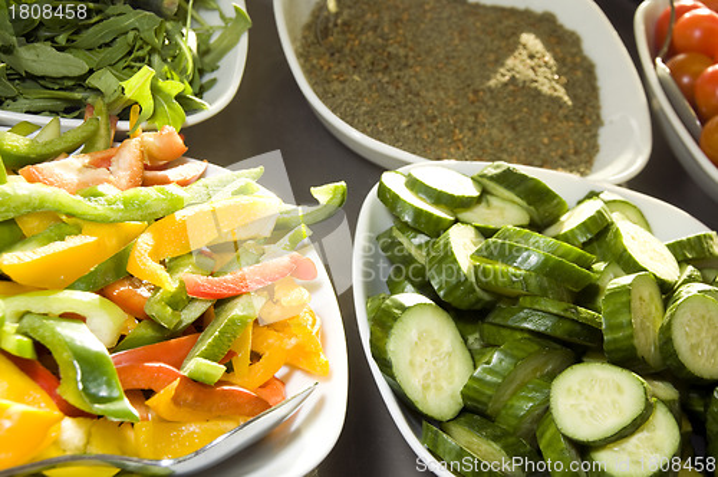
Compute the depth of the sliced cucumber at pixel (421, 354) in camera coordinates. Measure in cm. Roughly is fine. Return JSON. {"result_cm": 44}
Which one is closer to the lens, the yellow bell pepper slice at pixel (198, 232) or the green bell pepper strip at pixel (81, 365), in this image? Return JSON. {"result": "green bell pepper strip"}
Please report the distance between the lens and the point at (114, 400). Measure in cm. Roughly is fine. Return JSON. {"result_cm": 38}
